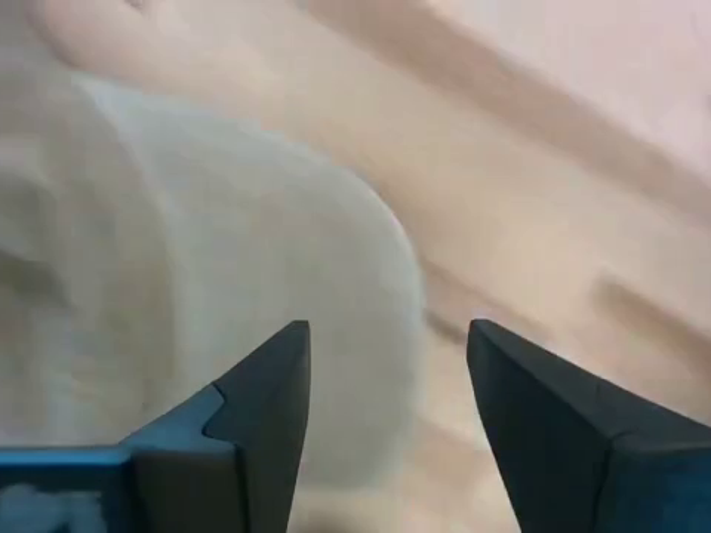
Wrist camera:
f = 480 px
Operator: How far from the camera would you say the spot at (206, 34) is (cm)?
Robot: roughly 15.6cm
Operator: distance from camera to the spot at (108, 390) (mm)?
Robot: roughly 208mm
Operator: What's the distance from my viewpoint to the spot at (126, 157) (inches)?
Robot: roughly 6.8in
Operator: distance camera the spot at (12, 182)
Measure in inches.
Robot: roughly 7.0in
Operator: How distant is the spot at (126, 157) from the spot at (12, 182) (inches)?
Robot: roughly 1.9in
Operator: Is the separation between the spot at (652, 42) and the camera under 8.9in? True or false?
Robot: true
